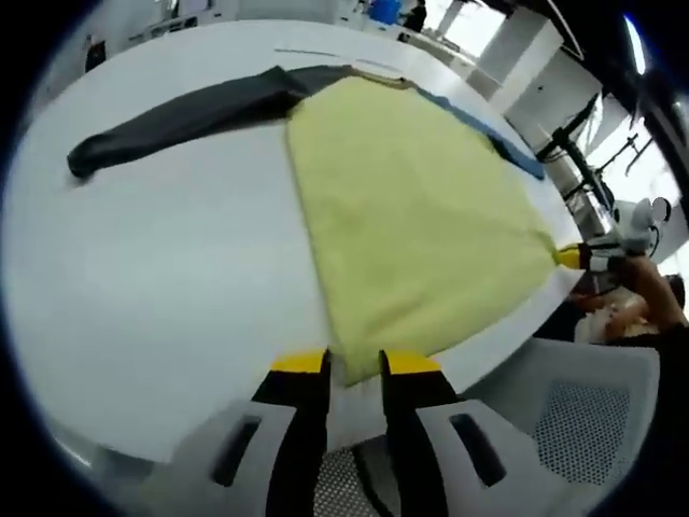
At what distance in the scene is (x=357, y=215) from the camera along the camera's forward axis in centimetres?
17.3

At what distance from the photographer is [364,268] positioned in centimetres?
15.5

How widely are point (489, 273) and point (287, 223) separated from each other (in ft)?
0.603

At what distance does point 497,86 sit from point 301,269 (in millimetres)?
4386

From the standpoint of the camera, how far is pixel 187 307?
0.111 metres

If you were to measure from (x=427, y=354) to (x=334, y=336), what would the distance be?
2.63 inches

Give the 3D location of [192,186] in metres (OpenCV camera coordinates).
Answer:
(-0.129, -0.054, 0.144)

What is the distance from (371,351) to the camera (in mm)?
132

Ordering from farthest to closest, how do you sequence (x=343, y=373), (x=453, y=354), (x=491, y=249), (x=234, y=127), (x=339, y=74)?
(x=339, y=74) → (x=491, y=249) → (x=234, y=127) → (x=453, y=354) → (x=343, y=373)

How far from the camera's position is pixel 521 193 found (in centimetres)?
30.2

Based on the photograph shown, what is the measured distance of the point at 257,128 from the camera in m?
0.187

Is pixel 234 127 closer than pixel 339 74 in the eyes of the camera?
Yes

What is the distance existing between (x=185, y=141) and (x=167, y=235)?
0.106 m

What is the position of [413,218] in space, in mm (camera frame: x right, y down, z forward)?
(51, -31, 189)

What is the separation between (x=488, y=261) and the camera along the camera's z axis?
0.650ft

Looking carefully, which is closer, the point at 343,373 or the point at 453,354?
the point at 343,373

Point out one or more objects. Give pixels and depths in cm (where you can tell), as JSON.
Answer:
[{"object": "grey mesh chair", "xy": [588, 415]}, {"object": "white table", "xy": [162, 281], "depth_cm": 11.0}]

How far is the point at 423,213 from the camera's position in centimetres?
19.5
